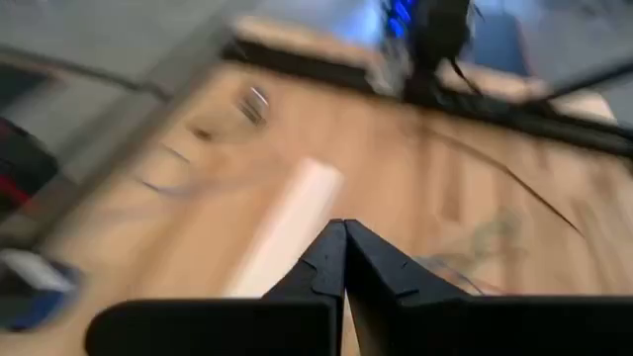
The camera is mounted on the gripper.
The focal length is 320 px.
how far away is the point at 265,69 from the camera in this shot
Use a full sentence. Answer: The camera is separated from the point at 265,69 by 60.3 centimetres.
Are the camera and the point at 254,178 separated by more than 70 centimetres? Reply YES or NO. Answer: NO.
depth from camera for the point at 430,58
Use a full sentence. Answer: In this image, the depth of the point at 430,58 is roughly 48.4 centimetres.
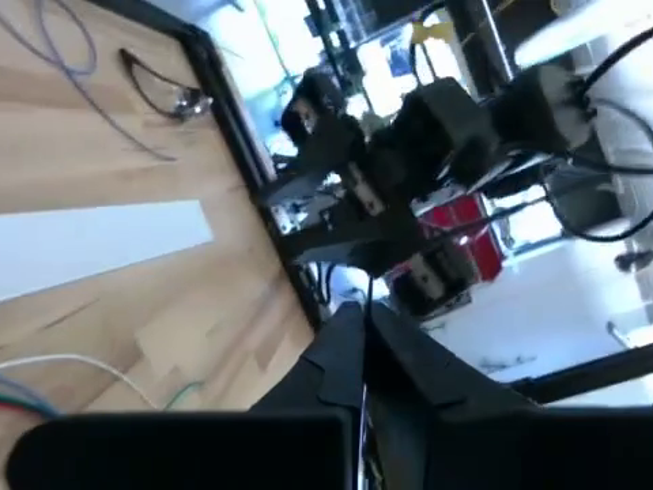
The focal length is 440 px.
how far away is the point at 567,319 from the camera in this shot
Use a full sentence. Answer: The camera is separated from the point at 567,319 by 406.6 centimetres.
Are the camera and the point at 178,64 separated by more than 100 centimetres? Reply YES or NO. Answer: NO.
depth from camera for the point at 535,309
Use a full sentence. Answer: In this image, the depth of the point at 535,309 is roughly 407.0 centimetres.
